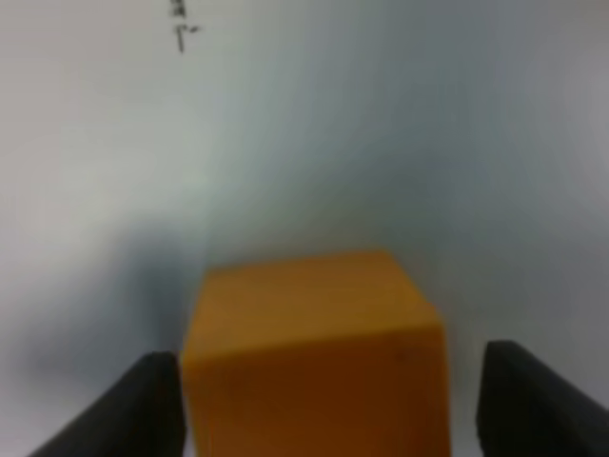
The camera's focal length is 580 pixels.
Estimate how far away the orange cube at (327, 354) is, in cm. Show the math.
Actual span ≈ 4.2 cm
Opposite edges: (185, 354), (445, 354)
Span in pixels = 445 − 185 = 260 px
Depth = focal length × actual span ÷ span in pixels = 580 × 4.2 ÷ 260 = 9.4 cm
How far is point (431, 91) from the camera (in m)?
0.123
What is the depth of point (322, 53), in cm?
12.0
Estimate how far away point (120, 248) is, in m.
0.124
